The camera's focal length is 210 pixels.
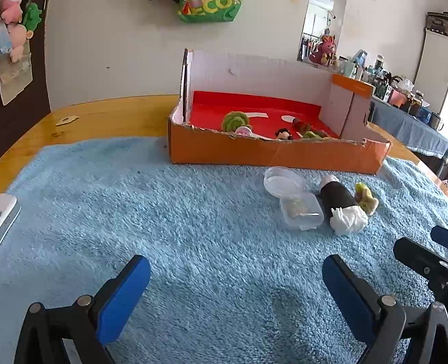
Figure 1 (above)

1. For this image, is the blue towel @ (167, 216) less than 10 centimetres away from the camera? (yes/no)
no
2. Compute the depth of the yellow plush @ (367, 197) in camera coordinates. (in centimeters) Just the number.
17.4
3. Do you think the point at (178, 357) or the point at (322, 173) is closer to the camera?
point at (178, 357)
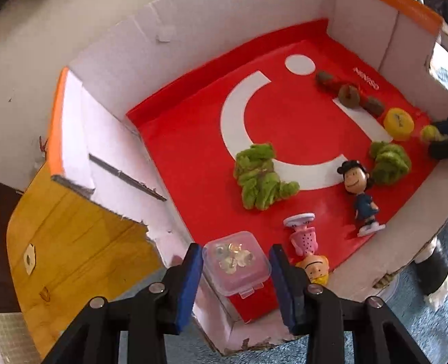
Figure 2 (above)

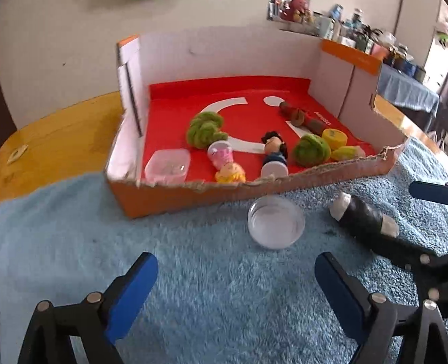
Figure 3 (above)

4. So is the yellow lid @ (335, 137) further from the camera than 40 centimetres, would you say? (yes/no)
no
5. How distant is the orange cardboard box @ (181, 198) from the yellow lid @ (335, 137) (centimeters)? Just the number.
17.2
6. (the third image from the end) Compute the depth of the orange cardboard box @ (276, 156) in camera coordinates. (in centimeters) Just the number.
21.0
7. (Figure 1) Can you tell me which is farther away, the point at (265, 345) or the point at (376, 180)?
point at (376, 180)
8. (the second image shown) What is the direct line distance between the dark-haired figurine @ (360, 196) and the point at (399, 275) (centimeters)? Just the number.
7.8
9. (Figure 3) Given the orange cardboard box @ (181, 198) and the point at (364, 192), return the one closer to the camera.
orange cardboard box @ (181, 198)
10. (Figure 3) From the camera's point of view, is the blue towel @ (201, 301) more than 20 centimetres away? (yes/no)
no
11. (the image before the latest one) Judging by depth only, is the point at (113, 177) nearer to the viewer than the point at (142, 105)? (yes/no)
yes
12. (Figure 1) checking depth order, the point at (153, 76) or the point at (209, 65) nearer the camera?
point at (209, 65)
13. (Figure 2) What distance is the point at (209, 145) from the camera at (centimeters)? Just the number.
17.4
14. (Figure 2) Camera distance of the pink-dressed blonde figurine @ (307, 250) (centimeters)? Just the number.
11.5
